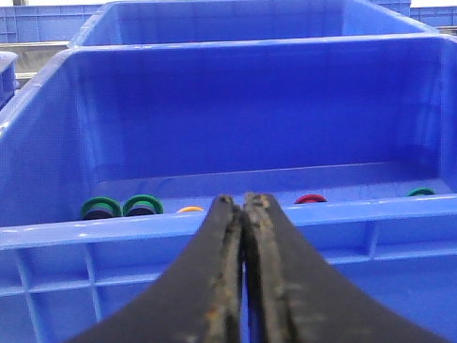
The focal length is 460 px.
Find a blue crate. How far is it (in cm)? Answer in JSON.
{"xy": [209, 20], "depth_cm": 80.4}
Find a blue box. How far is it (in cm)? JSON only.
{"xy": [356, 120], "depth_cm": 54.5}
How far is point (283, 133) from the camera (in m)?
0.54
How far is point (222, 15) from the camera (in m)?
0.80
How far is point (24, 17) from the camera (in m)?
1.45
